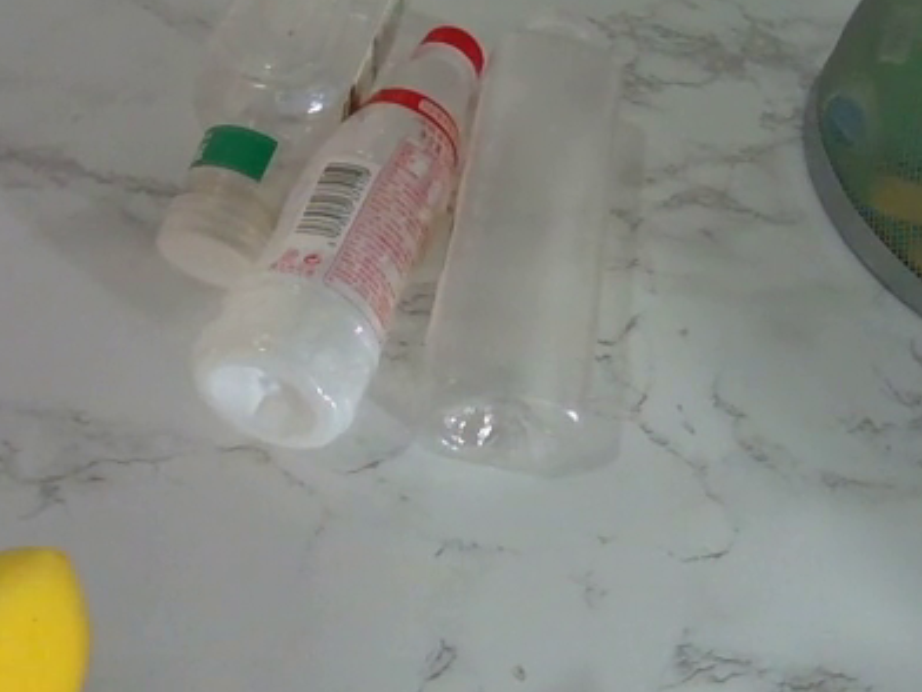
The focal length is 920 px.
Input: The bottle at (x=285, y=361) — depth?
Output: About 0.279 m
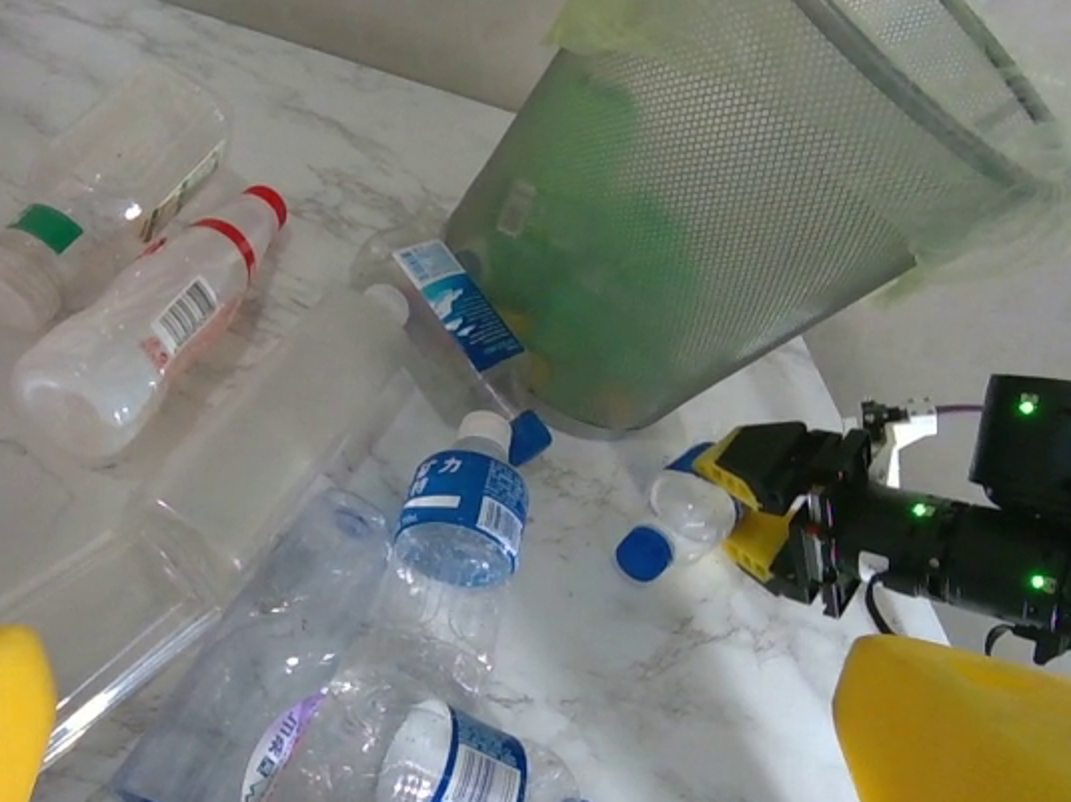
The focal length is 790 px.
Input: The blue cap at (x=645, y=553) — depth?
Output: About 0.482 m
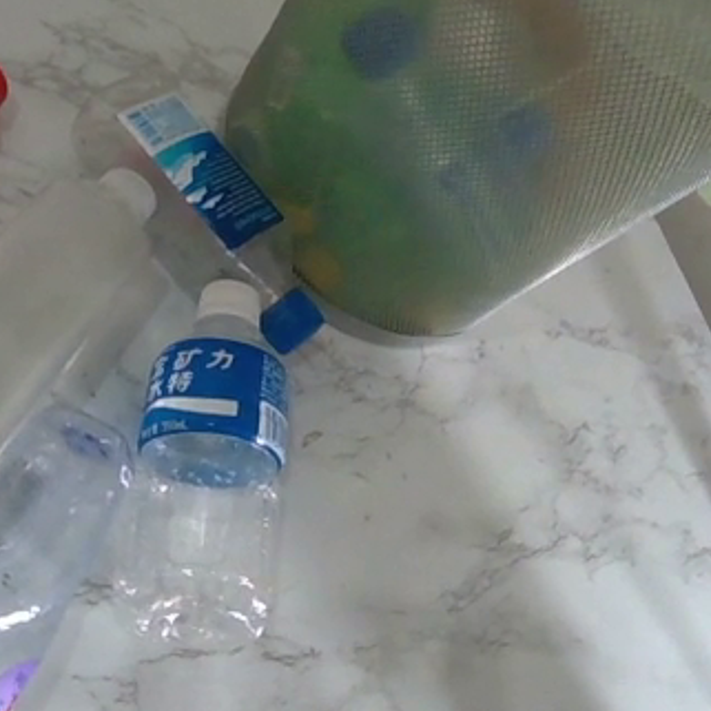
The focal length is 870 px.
Input: The blue label at (x=218, y=187) — depth?
Output: About 0.430 m
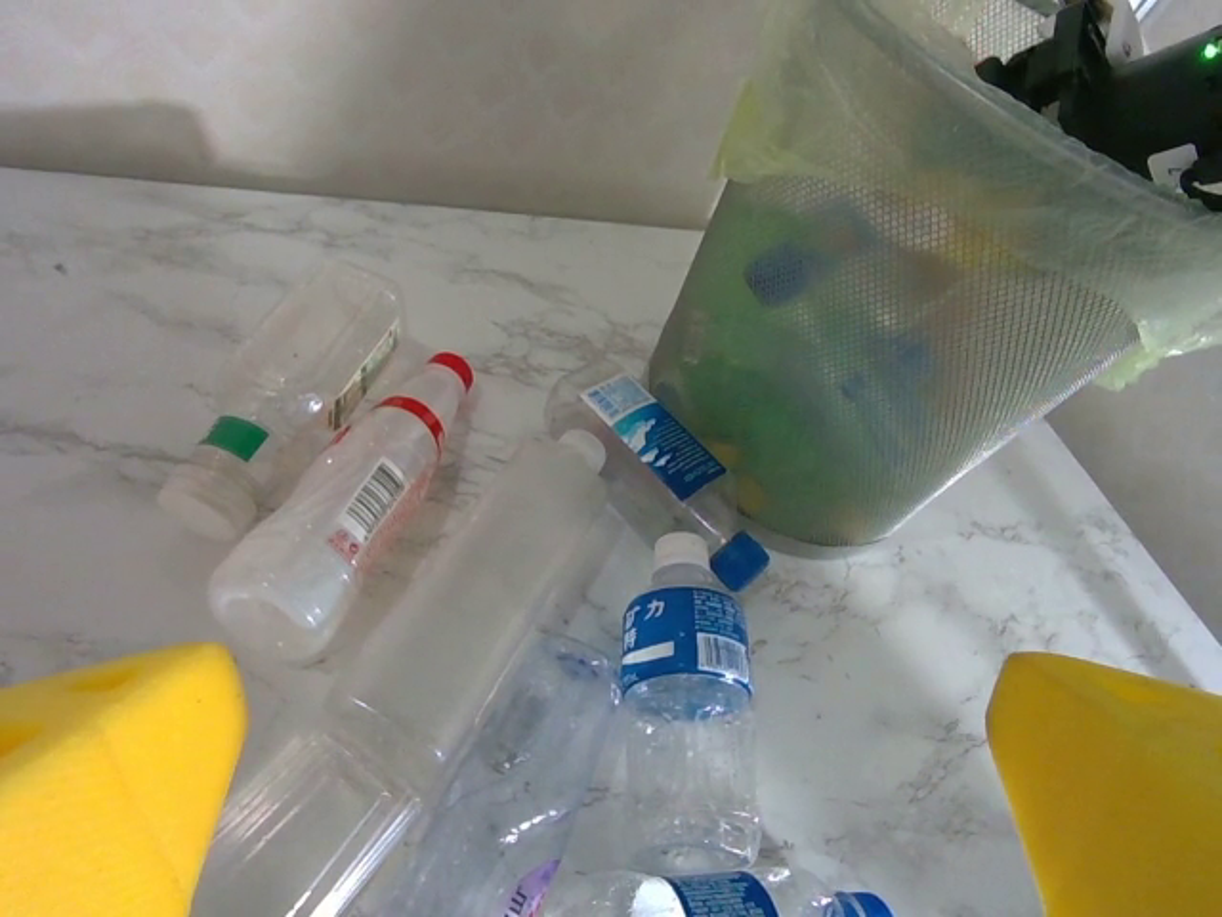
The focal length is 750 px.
Input: The bottle at (x=287, y=587) — depth?
Output: About 0.304 m
